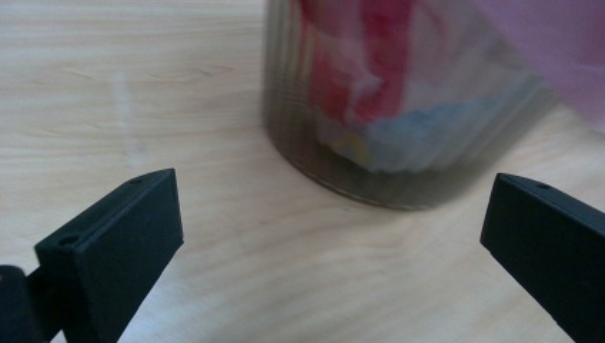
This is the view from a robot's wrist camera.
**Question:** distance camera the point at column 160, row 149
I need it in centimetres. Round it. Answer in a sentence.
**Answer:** The distance from the camera to the point at column 160, row 149 is 18 centimetres.

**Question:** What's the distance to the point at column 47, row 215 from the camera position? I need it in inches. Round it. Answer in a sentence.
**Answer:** The depth of the point at column 47, row 215 is 6 inches.

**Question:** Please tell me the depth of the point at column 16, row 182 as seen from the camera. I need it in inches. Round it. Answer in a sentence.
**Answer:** From the viewpoint of this photo, the point at column 16, row 182 is 6 inches away.

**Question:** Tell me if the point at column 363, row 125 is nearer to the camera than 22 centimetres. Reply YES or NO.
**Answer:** YES.

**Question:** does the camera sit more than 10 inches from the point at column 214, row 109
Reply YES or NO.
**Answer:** NO.

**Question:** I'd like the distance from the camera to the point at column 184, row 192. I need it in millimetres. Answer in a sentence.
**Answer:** The point at column 184, row 192 sits 168 millimetres from the camera.

